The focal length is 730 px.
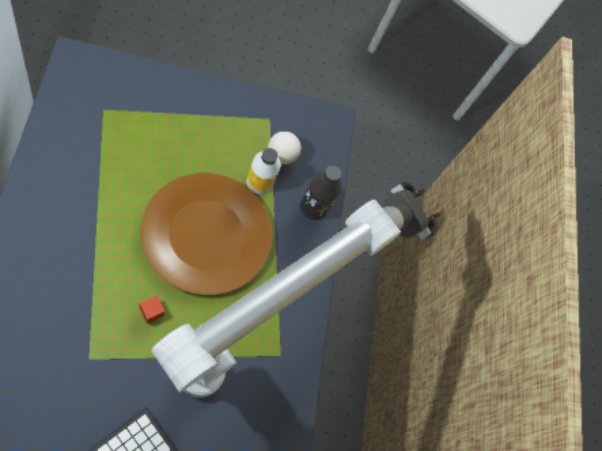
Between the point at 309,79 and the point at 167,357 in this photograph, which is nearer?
the point at 167,357

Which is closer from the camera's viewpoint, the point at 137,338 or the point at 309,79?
the point at 137,338

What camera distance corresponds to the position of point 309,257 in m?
1.12

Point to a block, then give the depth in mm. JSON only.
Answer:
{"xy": [151, 309], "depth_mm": 1308}

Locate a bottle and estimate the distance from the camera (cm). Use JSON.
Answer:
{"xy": [321, 193], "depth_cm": 136.9}

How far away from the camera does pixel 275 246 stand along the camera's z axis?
1.44m

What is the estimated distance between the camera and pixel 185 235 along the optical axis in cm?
140.2

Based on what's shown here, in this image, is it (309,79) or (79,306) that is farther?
(309,79)

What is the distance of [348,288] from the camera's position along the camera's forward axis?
219.2 cm

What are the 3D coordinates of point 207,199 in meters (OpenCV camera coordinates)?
(-0.184, -0.052, 1.438)

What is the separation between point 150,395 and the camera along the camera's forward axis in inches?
50.68

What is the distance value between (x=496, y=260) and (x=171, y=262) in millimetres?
615

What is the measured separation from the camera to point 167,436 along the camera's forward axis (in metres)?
1.26

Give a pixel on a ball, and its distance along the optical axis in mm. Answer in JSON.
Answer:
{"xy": [286, 147], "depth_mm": 1451}

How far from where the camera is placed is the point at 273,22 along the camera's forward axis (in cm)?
249.6

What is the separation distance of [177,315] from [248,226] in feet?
0.73

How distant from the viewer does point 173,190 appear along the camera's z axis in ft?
4.66

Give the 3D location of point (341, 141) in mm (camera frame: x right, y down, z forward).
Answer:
(87, -179, 1558)

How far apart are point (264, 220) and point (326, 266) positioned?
0.34 metres

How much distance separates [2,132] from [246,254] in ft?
2.07
